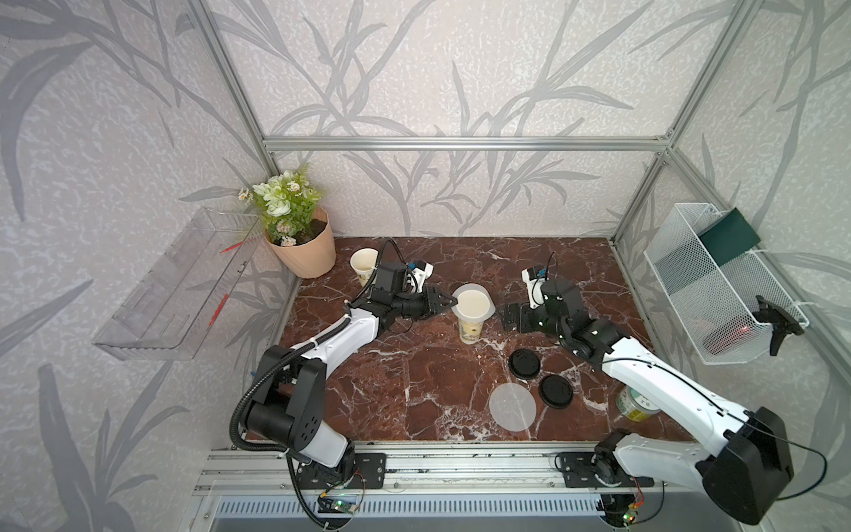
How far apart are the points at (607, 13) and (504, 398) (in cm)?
95.7
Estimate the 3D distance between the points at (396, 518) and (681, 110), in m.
1.24
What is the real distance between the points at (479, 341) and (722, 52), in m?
0.93
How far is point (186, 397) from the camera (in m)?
0.72
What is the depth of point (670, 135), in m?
0.94
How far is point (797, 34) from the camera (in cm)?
63.5
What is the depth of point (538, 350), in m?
0.95
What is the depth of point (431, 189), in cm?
111.3
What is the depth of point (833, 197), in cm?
57.8
